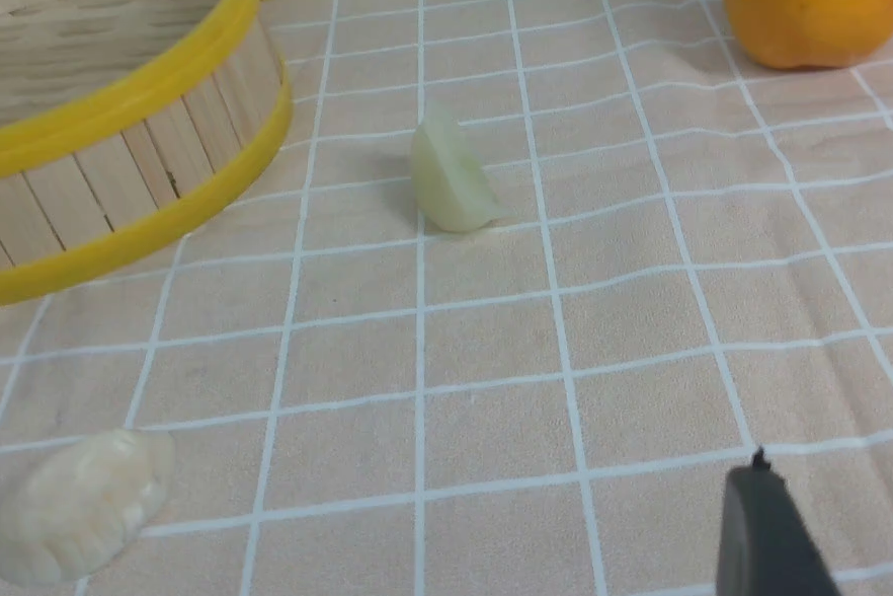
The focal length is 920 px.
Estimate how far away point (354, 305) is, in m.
0.334
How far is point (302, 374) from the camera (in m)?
0.313
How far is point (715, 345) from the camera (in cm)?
29.7
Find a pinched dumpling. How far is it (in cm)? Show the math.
Pixel: (82, 504)
Endpoints: (45, 461), (120, 549)
Span in the image = √((120 − 45)² + (549 − 461)²) = 116 px
Physical span ≈ 3.3 cm
Distance from the camera = focal length × physical span ÷ span in the image = 920 × 3.3 ÷ 116 = 26.2 cm
